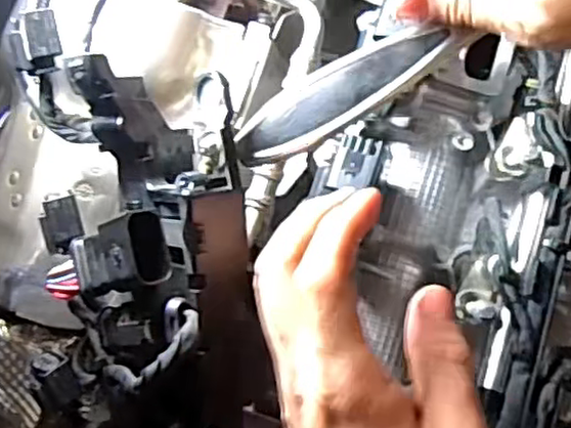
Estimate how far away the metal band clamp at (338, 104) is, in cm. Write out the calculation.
Endpoints: (239, 160), (455, 30)
Physical size ≈ 11.6 cm
Apparent size = sqrt((455 - 239)^2 + (160 - 30)^2) = 252 px
Focal length ≈ 680 px
Depth = focal length * physical size / apparent size = 680 * 11.6 / 252 = 31.3 cm
